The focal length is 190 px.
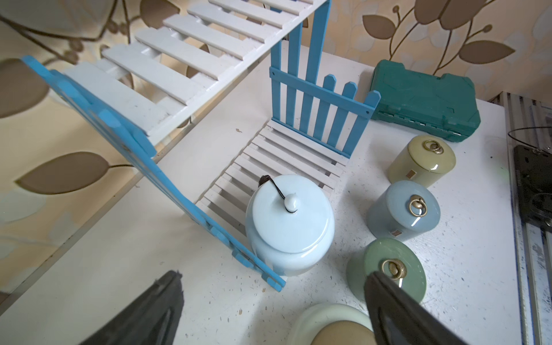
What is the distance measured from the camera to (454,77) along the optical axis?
51.0 cm

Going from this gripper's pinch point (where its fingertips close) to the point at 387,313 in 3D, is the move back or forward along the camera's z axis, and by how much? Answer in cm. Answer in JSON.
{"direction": "back", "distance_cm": 1.7}

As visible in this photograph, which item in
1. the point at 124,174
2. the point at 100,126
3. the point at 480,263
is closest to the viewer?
the point at 100,126

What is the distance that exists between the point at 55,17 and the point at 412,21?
2.614 feet

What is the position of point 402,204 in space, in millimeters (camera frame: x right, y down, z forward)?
(193, 47, 292)

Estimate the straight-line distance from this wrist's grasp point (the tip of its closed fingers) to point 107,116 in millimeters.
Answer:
116

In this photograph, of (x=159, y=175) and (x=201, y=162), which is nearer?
(x=159, y=175)

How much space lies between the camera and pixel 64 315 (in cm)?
29.7

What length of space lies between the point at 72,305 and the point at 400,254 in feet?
1.636

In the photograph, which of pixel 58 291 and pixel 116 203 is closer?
pixel 58 291

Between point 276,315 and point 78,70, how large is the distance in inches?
13.89

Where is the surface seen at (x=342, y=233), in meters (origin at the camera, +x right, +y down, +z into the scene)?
(0.126, 0.109, 0.361)

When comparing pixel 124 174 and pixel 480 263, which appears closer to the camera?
pixel 480 263

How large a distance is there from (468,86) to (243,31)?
2.008 ft

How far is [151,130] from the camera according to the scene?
0.393 feet

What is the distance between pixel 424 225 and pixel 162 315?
0.332 m

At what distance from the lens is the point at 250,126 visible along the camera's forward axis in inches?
19.56

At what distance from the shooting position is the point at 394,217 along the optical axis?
29.1 cm

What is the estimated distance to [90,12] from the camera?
283mm

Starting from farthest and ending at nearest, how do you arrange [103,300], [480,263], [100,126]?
1. [480,263]
2. [103,300]
3. [100,126]

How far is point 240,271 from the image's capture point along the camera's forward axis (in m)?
0.327

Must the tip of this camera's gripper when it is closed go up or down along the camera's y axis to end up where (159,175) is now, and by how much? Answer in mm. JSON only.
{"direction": "up", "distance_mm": 48}

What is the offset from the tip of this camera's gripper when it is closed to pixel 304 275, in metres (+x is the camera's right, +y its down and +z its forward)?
(0.049, 0.114, 0.230)

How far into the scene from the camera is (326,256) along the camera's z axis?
34.0 cm

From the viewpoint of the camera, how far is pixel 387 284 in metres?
0.081

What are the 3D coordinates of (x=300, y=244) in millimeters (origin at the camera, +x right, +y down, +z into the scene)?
(28, 79, 222)

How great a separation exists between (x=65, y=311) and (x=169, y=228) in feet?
0.575
